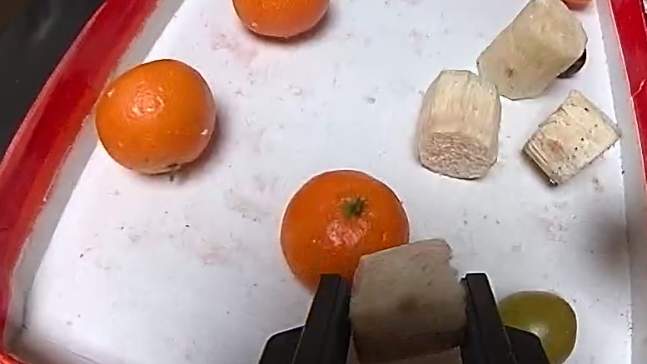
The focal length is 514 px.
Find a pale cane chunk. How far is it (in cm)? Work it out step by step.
Location: (407, 299)
Opposite edges: (349, 311), (463, 290)
Size in pixels = √((463 − 349)² + (311 − 290)²) = 116 px
Actual size ≈ 2.5 cm
Distance = focal length × actual size ÷ size in pixels = 514 × 2.5 ÷ 116 = 11.1 cm
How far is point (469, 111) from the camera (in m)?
0.160
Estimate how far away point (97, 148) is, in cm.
15.2
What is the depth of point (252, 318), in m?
0.136
